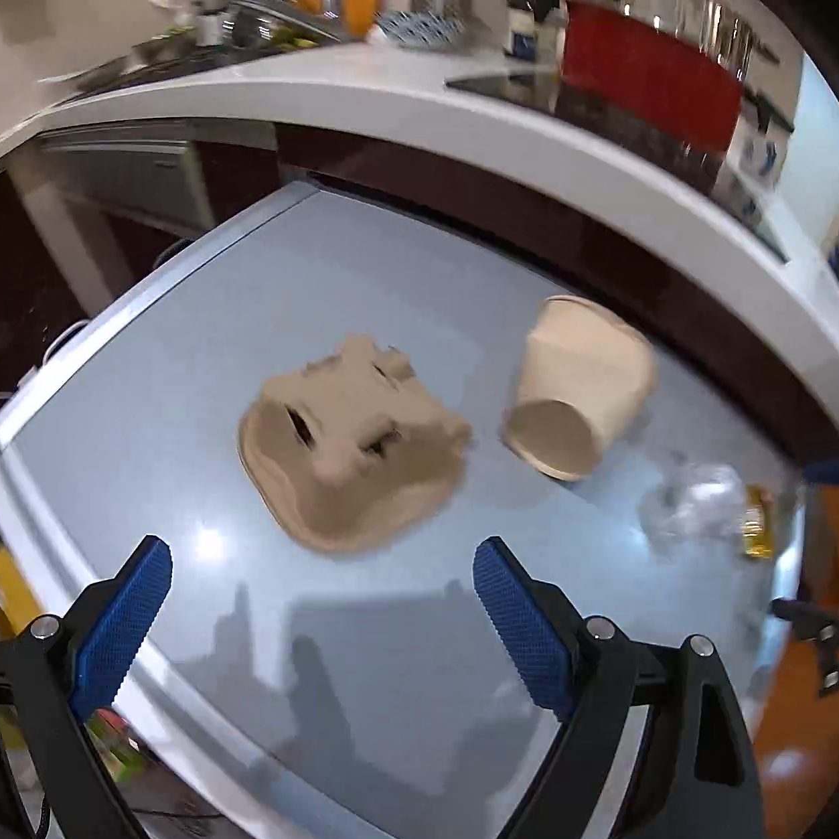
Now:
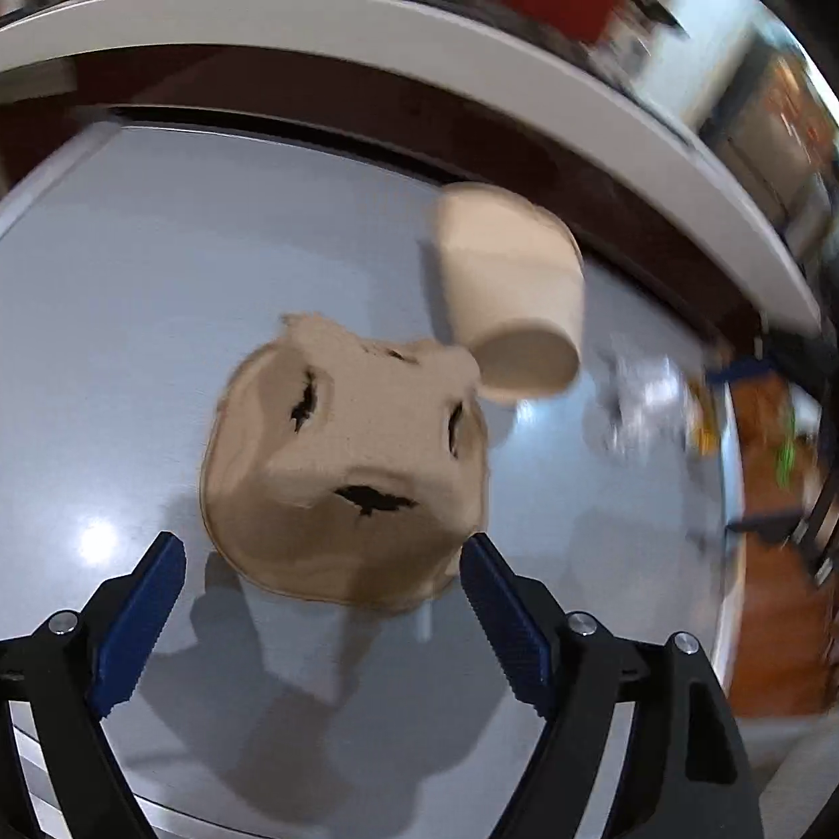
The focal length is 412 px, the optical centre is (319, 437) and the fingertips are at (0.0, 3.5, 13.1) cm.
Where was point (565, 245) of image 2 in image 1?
[634, 352]
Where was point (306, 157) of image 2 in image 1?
[460, 248]
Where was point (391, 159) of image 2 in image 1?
[534, 261]
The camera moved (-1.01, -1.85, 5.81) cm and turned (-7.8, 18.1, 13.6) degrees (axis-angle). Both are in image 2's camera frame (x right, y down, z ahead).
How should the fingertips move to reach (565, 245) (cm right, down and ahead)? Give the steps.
Same point in image 1: (634, 352)
Lens distortion: too large to triangulate
Depth by eye ≈ 14.5 cm
Right of the camera ≈ 10.9 cm
Down from the camera ≈ -8.5 cm
From the fingertips = (right, down, depth) − fingertips = (10.9, -8.5, 14.5) − (0.0, 3.5, 13.1) = (10.9, -12.0, 1.4) cm
If I closed now, would that point be between the fingertips? no
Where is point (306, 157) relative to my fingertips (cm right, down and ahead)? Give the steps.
Same point in image 1: (460, 248)
Lens distortion: too large to triangulate
Depth by eye ≈ 23.0 cm
Right of the camera ≈ -0.9 cm
Down from the camera ≈ -18.7 cm
From the fingertips = (right, down, depth) − fingertips = (-0.9, -18.7, 23.0) − (0.0, 3.5, 13.1) = (-0.9, -22.2, 9.9) cm
If I closed now, would that point be between the fingertips? no
